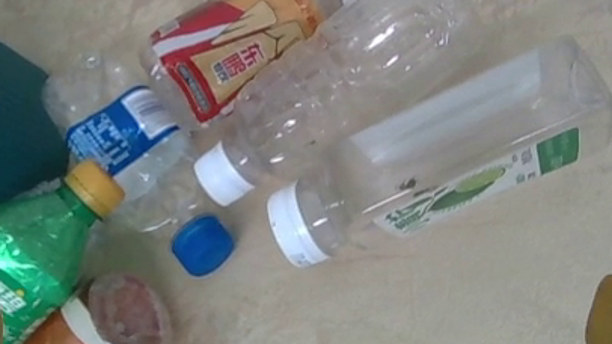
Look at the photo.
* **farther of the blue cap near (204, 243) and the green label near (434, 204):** blue cap
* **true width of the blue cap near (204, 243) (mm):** 30
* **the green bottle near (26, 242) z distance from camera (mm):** 286
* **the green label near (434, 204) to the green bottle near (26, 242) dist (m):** 0.20
